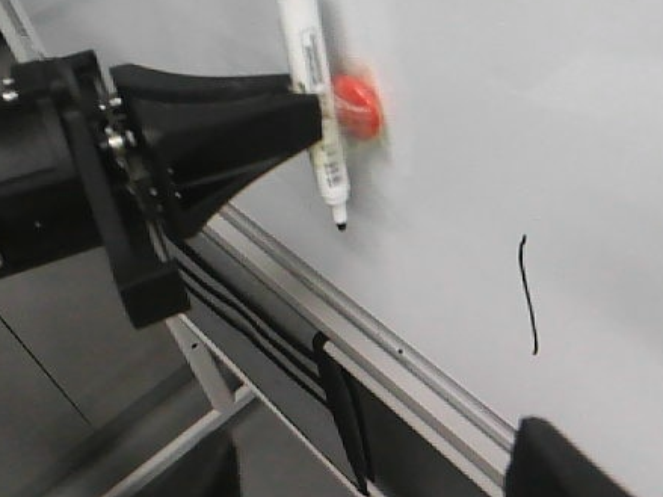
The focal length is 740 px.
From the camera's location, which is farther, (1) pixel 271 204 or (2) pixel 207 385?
(2) pixel 207 385

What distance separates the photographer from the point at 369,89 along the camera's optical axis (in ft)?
0.998

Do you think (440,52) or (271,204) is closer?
(440,52)

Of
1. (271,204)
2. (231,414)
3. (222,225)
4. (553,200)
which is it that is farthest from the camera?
(231,414)

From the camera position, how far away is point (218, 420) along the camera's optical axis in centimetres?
136.2

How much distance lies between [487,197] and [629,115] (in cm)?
8.1

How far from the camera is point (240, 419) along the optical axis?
1.399 meters

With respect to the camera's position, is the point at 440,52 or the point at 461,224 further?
the point at 461,224

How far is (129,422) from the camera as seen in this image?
4.531 feet

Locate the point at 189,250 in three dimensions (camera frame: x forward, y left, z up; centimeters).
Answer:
(72.1, 13.6, -0.2)

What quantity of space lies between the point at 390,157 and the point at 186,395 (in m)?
1.201

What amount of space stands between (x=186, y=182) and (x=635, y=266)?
16.0 cm

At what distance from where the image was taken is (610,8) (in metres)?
0.193

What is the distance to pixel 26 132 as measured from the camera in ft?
0.827

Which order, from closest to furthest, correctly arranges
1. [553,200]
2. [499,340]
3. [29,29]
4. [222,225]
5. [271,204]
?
[553,200] → [499,340] → [271,204] → [222,225] → [29,29]

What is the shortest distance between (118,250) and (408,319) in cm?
21.3

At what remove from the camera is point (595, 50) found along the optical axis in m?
0.204

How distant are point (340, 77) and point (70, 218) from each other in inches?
4.79

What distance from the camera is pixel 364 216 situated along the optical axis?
14.83 inches

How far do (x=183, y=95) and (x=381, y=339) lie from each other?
0.745 feet

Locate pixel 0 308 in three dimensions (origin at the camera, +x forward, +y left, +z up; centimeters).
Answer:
(108.1, 46.5, -8.6)

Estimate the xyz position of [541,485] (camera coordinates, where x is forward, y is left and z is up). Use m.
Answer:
(0.094, -0.027, -0.031)

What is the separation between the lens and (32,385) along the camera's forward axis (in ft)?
3.920
